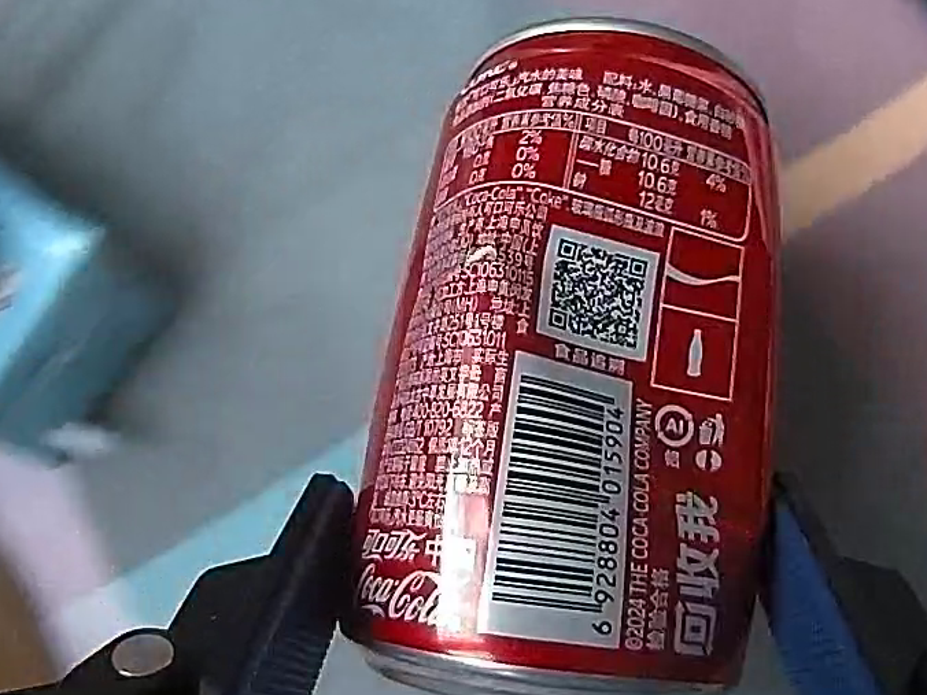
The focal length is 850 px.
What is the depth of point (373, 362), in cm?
17.3
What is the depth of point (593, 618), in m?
0.090
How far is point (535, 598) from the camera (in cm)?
9.0
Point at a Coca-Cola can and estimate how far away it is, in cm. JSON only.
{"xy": [586, 355], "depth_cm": 10.2}
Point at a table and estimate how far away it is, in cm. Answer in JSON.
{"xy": [243, 54], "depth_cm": 20.3}
